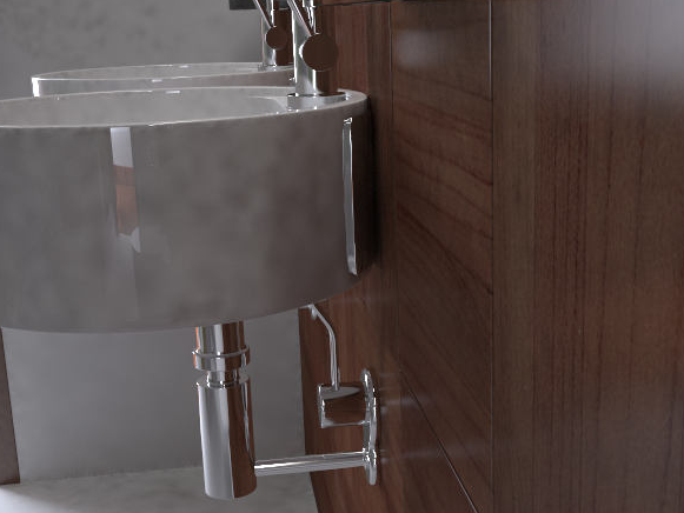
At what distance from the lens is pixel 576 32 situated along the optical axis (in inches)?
16.7

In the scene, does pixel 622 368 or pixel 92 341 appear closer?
pixel 622 368

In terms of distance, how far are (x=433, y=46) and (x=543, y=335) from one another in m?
0.27

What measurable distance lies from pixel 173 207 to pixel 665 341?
0.53m

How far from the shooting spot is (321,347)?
5.47 feet

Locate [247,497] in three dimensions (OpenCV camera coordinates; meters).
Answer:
(-0.19, 0.49, 2.11)

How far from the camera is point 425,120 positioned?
0.74 meters

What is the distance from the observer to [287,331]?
2.22 metres

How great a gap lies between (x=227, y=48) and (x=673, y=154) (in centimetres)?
181

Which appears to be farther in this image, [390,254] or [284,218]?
[390,254]

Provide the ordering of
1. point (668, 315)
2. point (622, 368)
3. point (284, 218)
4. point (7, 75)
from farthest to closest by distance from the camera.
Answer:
point (7, 75), point (284, 218), point (622, 368), point (668, 315)

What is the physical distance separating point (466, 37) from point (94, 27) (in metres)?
1.57

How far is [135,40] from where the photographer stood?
2.05m

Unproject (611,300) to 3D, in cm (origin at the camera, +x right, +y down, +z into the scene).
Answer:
(10, 2, 40)

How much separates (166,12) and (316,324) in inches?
28.4

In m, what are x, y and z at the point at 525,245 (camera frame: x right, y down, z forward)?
(0.09, -0.01, 0.51)

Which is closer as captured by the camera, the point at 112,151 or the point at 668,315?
the point at 668,315

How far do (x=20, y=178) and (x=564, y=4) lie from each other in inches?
20.5

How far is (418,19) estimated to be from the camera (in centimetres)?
74

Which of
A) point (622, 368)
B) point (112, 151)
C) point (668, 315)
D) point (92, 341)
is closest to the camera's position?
point (668, 315)

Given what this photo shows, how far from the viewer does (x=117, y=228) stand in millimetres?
822

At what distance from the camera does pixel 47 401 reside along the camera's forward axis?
2190 millimetres

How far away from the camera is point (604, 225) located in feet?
1.33
